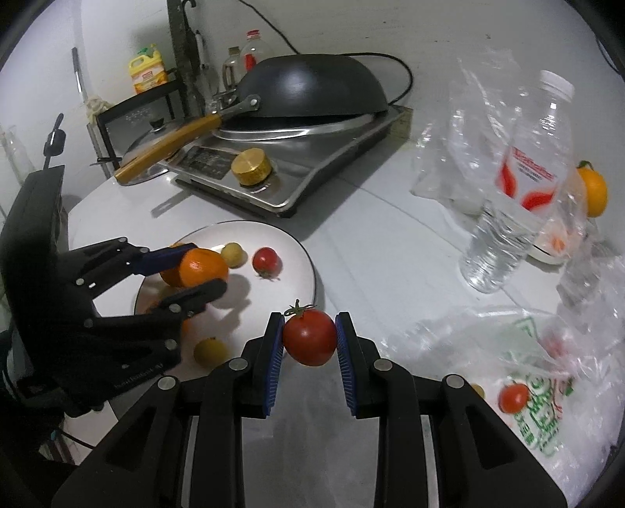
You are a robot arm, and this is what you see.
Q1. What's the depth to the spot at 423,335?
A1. 171 mm.

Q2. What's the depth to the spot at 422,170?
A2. 293 mm.

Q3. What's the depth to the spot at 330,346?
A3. 107 mm.

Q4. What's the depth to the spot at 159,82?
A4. 611 mm.

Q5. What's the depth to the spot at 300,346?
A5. 105 mm.

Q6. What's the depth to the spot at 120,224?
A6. 334 mm.

